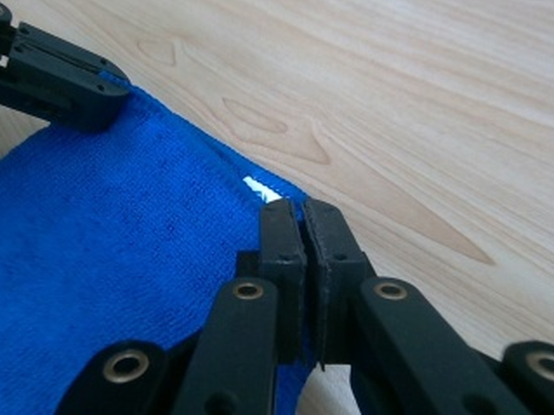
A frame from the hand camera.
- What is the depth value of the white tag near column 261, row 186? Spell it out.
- One hundred twenty-eight millimetres.
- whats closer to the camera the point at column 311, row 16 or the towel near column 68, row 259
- The towel near column 68, row 259.
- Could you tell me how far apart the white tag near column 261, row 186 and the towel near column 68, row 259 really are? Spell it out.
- Seventy-four millimetres.
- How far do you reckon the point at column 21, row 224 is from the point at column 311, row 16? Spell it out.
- One hundred eighty millimetres.
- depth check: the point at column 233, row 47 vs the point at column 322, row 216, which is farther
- The point at column 233, row 47.
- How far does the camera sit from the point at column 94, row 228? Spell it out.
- One hundred forty-one millimetres.
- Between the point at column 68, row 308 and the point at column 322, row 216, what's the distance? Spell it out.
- Eighty-seven millimetres.
